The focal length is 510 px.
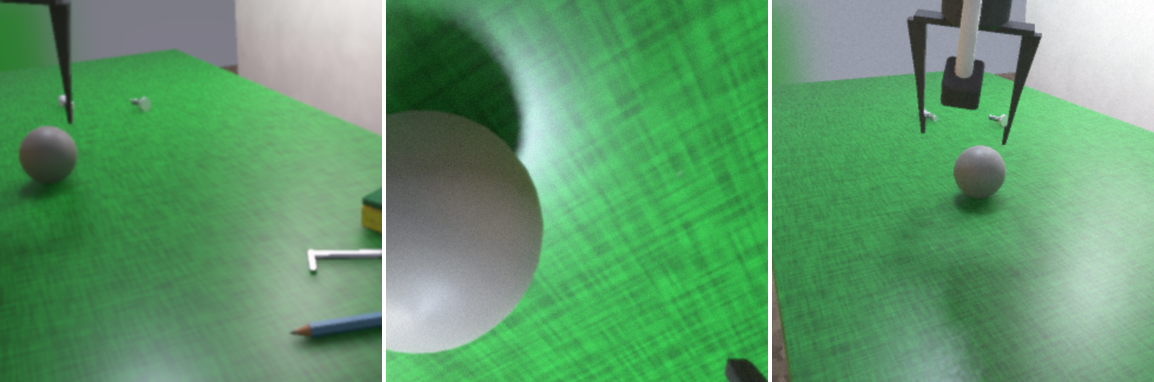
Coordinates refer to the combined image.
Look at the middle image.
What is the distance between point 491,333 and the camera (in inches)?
7.25

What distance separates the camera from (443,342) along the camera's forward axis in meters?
0.105

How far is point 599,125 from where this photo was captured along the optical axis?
14.7 cm

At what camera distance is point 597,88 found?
0.460 feet

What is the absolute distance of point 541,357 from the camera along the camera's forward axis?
196 millimetres

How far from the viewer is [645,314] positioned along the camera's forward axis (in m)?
0.194

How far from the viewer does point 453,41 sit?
0.411ft

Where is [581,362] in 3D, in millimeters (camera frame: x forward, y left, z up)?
(202, -2, -68)

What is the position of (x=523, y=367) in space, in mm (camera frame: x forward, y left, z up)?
(198, 21, -69)

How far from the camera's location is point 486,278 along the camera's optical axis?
0.100 meters

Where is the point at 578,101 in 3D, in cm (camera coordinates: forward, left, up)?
(14.1, 0.0, 2.5)

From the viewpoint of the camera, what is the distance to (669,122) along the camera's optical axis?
0.495ft
